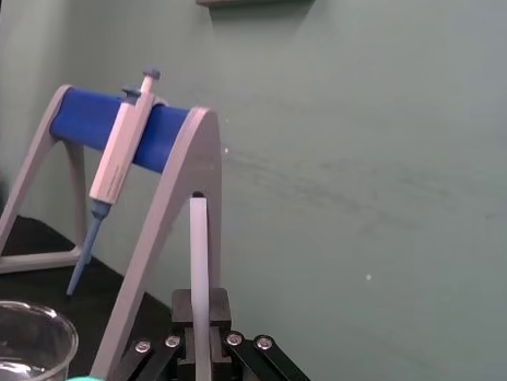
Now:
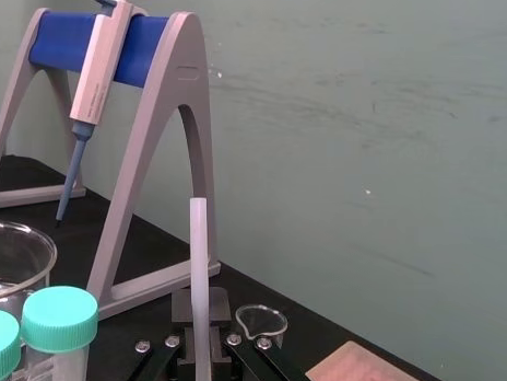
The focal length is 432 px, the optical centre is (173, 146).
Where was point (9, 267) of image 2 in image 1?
[28, 348]
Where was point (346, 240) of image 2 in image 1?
[347, 324]
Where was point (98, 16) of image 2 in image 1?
[123, 105]
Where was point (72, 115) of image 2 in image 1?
[92, 194]
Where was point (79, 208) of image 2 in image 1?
[84, 277]
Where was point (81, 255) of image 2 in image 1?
[86, 328]
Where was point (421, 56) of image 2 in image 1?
[419, 149]
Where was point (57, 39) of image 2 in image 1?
[79, 116]
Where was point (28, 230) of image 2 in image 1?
[53, 314]
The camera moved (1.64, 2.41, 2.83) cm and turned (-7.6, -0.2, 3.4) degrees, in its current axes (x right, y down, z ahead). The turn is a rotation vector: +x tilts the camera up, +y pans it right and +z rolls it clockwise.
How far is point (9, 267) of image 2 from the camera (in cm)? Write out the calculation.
Same point in image 1: (28, 348)
Lens distortion: small
With the camera's turn undone = (28, 348) rotated by (7.6, 0.2, -3.4) degrees = (47, 289)
Shift in x = 47 − 9 = 38 px
Pixels from centre = 47 − 173 = -126 px
Depth = (focal length × move right − pixels from centre × move ahead) / shift = (432 × 1.64 − (-126) × 2.83) / 38 = (708.48 − (-356.58)) / 38 = 1065.06 / 38 = 28.0 cm
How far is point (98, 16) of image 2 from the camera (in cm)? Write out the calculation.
Same point in image 1: (123, 105)
Lens distortion: small
With the camera's turn undone = (123, 105) rotated by (7.6, 0.2, -3.4) degrees = (119, 49)
Shift in y = 49 − 16 = 33 px
Pixels from centre = 49 − 146 = -97 px
Depth = (focal length × move down − pixels from centre × move ahead) / shift = (432 × 2.41 − (-97) × 2.83) / 33 = (1041.12 − (-274.51)) / 33 = 1315.63 / 33 = 39.9 cm
